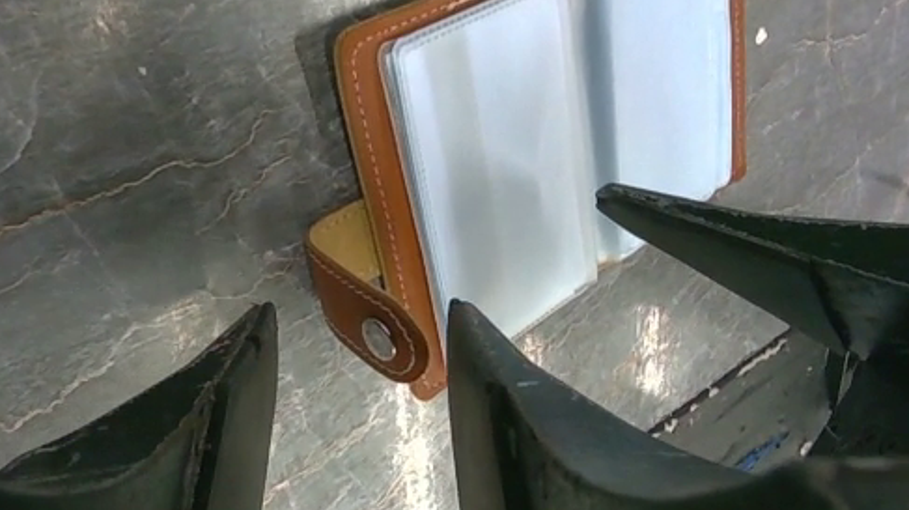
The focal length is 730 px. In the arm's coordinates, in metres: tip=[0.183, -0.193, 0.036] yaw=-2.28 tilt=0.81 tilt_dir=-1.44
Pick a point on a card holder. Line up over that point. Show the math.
Card holder: at (402, 251)
Spot straight below the gripper: (317, 298)
Gap right in the image ~ 0.027 m
Gap up in the image ~ 0.004 m
Image right, in the arm's axes = (cos(yaw), sin(yaw)) = (cos(-2.28), sin(-2.28)) = (-0.651, -0.759)
Image up, in the arm's axes = (-sin(yaw), cos(yaw)) = (0.759, -0.651)
Move = gap right * image right + gap up * image up = 0.027 * (-0.651, -0.759) + 0.004 * (0.759, -0.651) = (-0.015, -0.023) m
New position = tip + move = (0.183, -0.193) + (-0.015, -0.023) = (0.168, -0.216) m
Length of the move = sqrt((-0.015)**2 + (-0.023)**2) = 0.027 m
Lined up before moving (within 0.02 m)? 0.027 >= 0.02, so no
